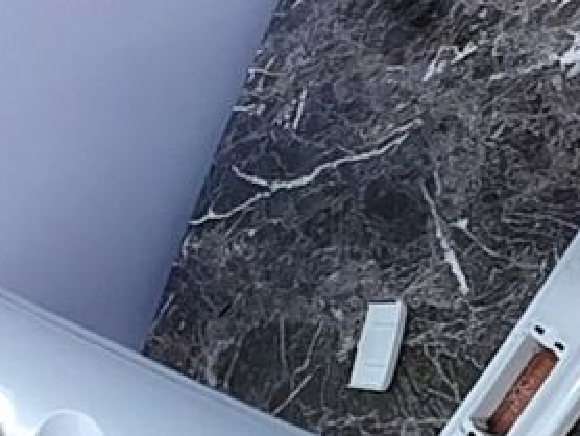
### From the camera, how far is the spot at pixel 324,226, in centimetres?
47.7 cm

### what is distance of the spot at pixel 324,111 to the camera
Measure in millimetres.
545 mm

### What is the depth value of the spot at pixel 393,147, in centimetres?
45.0 cm

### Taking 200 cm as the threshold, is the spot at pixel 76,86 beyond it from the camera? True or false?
False

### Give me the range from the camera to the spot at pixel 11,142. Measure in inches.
24.4 in

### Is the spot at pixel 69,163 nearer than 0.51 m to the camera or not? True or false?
False

